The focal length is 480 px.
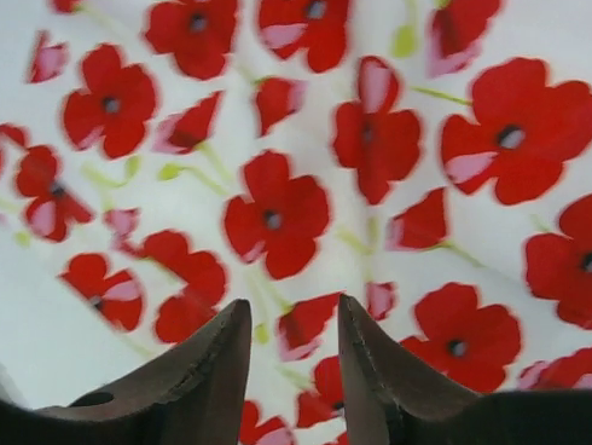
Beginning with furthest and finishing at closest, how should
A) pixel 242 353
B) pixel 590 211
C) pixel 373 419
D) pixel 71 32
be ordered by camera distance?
pixel 71 32 → pixel 590 211 → pixel 242 353 → pixel 373 419

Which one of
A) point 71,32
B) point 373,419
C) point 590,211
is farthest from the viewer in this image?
point 71,32

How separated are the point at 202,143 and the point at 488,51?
0.14 metres

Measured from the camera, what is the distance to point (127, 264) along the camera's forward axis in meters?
0.29

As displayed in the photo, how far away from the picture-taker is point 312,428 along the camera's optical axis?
0.854 feet

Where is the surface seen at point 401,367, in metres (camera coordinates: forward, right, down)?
(0.088, 0.020, 0.027)

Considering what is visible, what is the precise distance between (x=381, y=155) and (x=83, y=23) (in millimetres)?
183

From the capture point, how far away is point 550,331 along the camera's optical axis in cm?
21.0

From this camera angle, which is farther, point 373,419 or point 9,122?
point 9,122

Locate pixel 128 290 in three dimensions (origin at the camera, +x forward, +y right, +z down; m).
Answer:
(0.289, -0.101, 0.041)

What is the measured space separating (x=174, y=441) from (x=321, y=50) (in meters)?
0.20

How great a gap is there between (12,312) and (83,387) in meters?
0.07

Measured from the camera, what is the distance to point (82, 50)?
0.28 metres

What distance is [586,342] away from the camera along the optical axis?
0.678ft

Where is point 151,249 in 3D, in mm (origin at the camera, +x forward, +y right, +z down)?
(277, -83, 16)

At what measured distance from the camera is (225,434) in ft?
0.33

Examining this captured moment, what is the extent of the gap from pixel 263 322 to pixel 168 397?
18.9 centimetres

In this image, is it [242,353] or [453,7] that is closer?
[242,353]

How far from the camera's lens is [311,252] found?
24.3 cm

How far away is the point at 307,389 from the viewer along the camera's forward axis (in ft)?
0.84

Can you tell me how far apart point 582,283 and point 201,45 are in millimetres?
215

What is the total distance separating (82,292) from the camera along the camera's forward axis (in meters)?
0.30

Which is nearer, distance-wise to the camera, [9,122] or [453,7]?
[453,7]
